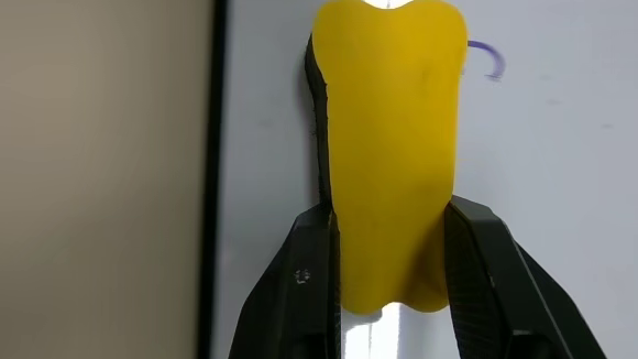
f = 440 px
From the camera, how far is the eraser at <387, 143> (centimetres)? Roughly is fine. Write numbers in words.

nine centimetres

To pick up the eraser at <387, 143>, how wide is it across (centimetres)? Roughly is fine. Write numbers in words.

three centimetres

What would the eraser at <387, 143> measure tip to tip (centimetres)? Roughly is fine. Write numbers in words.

six centimetres

